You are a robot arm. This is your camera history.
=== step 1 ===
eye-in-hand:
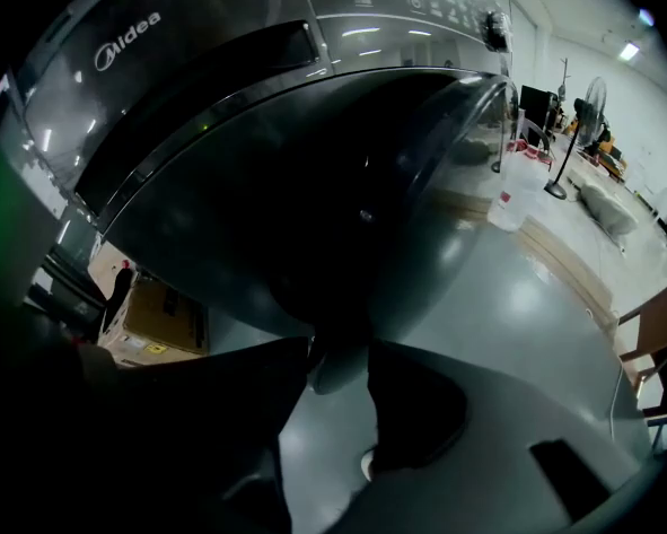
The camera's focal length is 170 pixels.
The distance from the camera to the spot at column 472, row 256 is 0.678 metres.
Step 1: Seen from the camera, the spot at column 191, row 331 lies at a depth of 0.737 metres.
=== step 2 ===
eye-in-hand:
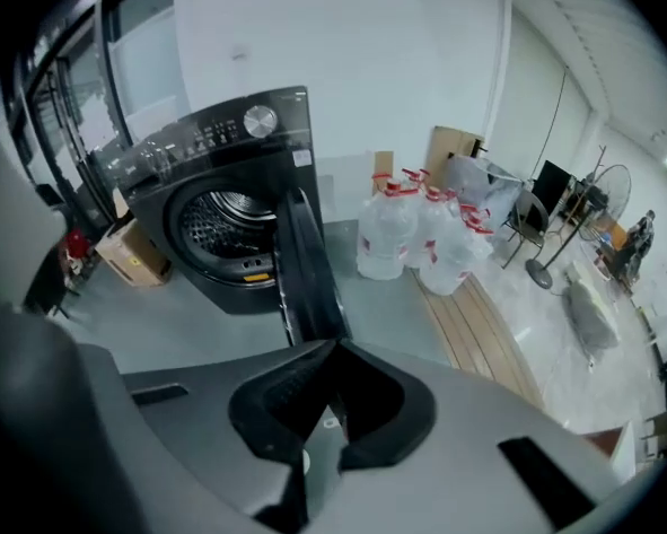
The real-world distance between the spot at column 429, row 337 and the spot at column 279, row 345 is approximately 0.737 metres.
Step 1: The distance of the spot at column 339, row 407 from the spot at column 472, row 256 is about 0.872 metres.
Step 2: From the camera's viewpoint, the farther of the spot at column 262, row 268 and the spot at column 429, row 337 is the spot at column 429, row 337.
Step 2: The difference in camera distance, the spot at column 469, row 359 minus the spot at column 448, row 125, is -0.262 metres.
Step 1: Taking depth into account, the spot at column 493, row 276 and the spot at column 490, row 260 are 0.093 metres apart.
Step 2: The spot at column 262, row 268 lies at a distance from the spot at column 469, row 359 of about 1.106 metres.
